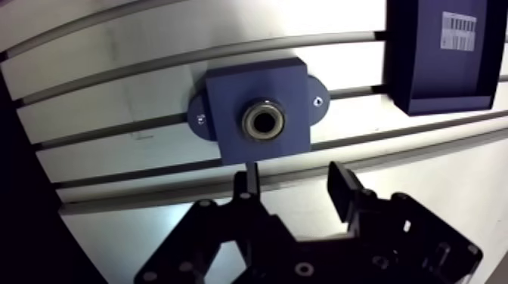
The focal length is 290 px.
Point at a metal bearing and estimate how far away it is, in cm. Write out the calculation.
Position in the image: (263, 119)
Edge pixels: (242, 120), (284, 120)
Size in the image = 284 - 242 = 42 px
Actual size ≈ 3.2 cm
Depth = focal length × actual size / size in the image = 290 × 3.2 / 42 = 22.1 cm
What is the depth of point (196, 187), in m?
0.28
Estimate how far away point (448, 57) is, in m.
0.22
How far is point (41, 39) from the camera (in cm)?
19.8
